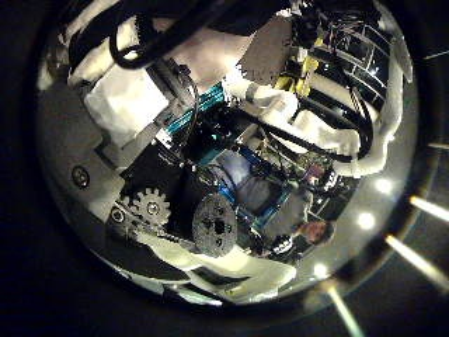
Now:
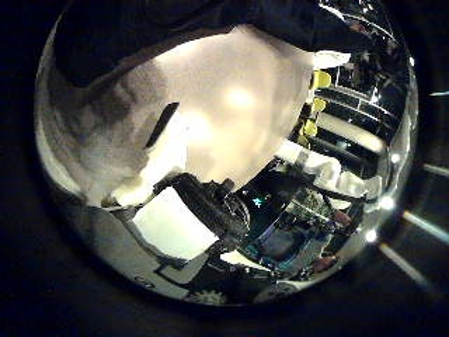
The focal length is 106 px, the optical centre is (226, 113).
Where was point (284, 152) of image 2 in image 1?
[235, 87]
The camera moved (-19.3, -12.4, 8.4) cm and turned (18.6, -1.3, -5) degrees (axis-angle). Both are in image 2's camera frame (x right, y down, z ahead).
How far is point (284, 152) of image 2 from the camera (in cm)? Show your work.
Same point in image 1: (235, 87)
Lens distortion: too large to triangulate
Depth ≈ 40.8 cm
